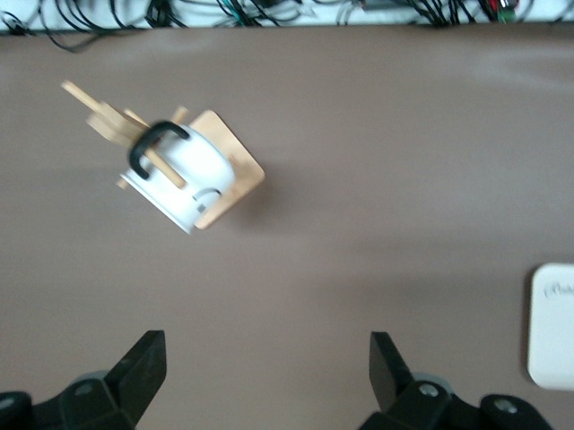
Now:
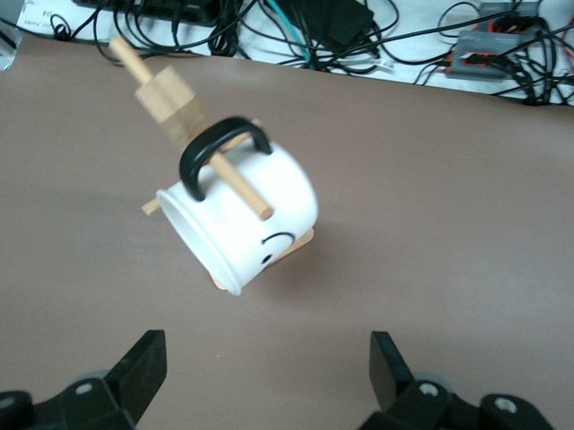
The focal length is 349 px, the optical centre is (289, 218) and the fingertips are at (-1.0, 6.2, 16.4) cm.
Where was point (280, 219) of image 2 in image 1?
[202, 181]
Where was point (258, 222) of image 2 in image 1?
[181, 190]
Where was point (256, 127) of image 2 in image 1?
[171, 126]
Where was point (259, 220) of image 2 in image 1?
[180, 190]
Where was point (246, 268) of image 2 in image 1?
[188, 219]
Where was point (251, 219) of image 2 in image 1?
[176, 189]
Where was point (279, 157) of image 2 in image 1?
[196, 140]
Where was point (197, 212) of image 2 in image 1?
[147, 187]
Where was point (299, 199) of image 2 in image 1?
[214, 165]
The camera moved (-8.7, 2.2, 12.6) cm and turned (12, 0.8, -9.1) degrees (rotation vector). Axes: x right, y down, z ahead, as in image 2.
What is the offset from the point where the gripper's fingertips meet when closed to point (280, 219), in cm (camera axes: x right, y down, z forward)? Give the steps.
Same point in image 1: (202, 181)
Lens distortion: small
Corrected for the turn = (202, 181) rotated by (-12, -0.8, 9.1) degrees = (198, 240)
Shift in x = 198 - 280 = -82 px
Pixels from centre = 198 - 289 = -91 px
Depth = (focal length * move right - pixels from centre * move ahead) / shift = (349 * (-8.7) - (-91) * 12.6) / (-82) = (-3036.3 - (-1146.6)) / (-82) = -1889.7 / (-82) = 23.0 cm
Right of the camera = (x - centre x) * depth / focal length = (280 - 289) * 23.0 / 349 = -0.6 cm
Down from the camera = (y - centre y) * depth / focal length = (219 - 218) * 23.0 / 349 = 0.1 cm
From the fingertips = (right, down, depth) - fingertips = (-0.6, 0.1, 23.0) - (-1.0, 6.2, 16.4) = (0.4, -6.1, 6.6) cm
Between the fingers? no
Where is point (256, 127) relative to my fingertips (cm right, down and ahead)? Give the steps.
Same point in image 1: (171, 126)
Lens distortion: small
Corrected for the turn = (171, 126) rotated by (-12, -0.8, 9.1) degrees = (180, 184)
Shift in x = 180 - 256 = -76 px
Pixels from centre = 180 - 289 = -109 px
Depth = (focal length * move right - pixels from centre * move ahead) / shift = (349 * (-8.7) - (-109) * 12.6) / (-76) = (-3036.3 - (-1373.4)) / (-76) = -1662.9 / (-76) = 21.9 cm
Right of the camera = (x - centre x) * depth / focal length = (256 - 289) * 21.9 / 349 = -2.1 cm
Down from the camera = (y - centre y) * depth / focal length = (127 - 218) * 21.9 / 349 = -5.7 cm
From the fingertips = (right, down, depth) - fingertips = (-2.1, -5.7, 21.9) - (-1.0, 6.2, 16.4) = (-1.1, -11.9, 5.5) cm
Between the fingers? no
